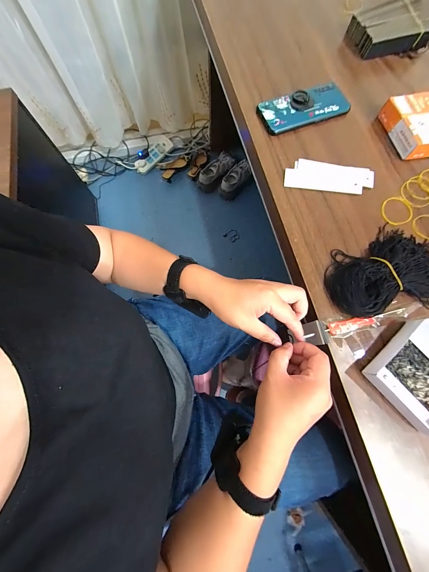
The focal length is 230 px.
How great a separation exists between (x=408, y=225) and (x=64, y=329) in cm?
48.2

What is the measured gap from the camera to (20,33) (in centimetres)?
77.2

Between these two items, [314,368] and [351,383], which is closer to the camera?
[314,368]

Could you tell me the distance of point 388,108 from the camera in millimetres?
393

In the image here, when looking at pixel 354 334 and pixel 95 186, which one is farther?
pixel 95 186

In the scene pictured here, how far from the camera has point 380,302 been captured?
0.294 meters

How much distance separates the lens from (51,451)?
6.46 inches

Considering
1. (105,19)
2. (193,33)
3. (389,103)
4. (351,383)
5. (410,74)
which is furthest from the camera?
(193,33)

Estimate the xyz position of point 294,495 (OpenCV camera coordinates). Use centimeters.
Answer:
(12.6, 33.3, 36.2)

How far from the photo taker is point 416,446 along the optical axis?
27.9cm

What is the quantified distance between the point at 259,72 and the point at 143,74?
1018mm

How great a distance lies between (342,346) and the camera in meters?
0.307

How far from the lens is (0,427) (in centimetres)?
15.6

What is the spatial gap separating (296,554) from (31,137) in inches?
70.26

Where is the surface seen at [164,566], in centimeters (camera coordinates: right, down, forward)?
(-5.3, 29.7, 24.2)

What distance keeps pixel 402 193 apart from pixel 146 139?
1.286m

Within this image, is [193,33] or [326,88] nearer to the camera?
[326,88]

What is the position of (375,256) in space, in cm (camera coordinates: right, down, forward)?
(22.9, -4.1, 32.5)

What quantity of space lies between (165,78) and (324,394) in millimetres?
1478

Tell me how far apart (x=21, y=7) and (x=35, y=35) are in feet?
0.223

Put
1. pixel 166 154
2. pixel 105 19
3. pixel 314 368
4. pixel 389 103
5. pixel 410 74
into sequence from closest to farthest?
pixel 314 368 → pixel 389 103 → pixel 410 74 → pixel 105 19 → pixel 166 154

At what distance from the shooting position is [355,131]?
40.9cm

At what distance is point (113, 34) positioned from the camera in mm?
831
